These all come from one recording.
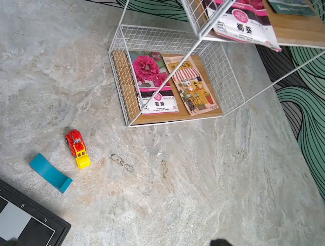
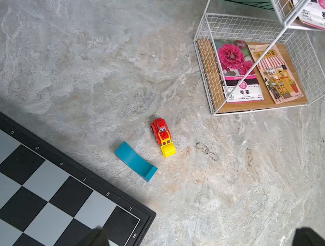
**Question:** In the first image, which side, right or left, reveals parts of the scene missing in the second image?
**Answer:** right

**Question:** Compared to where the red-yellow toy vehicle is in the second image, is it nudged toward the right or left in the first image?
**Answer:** left

